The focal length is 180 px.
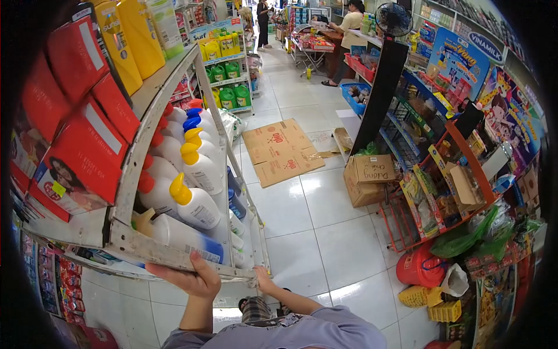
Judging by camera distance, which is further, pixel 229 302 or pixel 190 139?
pixel 229 302

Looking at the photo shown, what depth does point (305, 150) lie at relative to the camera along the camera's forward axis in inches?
66.13

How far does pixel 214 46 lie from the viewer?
1390 millimetres

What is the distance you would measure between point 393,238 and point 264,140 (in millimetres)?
1484

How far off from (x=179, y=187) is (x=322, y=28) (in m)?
3.285

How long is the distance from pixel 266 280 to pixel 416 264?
1.015 metres

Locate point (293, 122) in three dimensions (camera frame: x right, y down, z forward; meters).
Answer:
(0.127, -0.607, 1.918)

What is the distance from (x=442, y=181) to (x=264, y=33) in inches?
174.62

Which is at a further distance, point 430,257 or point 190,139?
point 430,257

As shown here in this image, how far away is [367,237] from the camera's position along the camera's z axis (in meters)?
1.210

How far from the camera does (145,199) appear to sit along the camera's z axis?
0.249 metres

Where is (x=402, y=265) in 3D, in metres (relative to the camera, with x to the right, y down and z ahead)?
(0.894, 0.652, 0.976)

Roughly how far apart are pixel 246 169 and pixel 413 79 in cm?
160.2

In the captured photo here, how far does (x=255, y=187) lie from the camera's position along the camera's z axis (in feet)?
5.041

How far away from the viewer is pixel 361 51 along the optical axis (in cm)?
94.7

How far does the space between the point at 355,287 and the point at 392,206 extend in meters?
0.760

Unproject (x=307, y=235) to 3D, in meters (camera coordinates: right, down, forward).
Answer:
(0.193, 0.433, 1.276)

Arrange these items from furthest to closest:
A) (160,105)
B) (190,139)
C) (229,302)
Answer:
1. (229,302)
2. (190,139)
3. (160,105)

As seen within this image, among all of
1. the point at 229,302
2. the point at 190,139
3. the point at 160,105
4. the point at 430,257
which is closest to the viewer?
the point at 160,105

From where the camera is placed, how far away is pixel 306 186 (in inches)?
60.34

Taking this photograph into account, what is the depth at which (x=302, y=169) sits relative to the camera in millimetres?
1571

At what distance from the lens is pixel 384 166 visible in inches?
44.60
